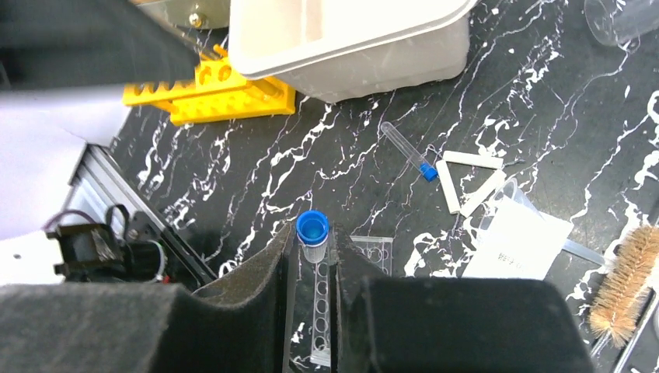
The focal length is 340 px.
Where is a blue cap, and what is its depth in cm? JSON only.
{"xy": [312, 225], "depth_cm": 13.5}
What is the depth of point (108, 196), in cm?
61.9
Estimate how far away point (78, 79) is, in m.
0.156
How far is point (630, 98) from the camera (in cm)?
28.3
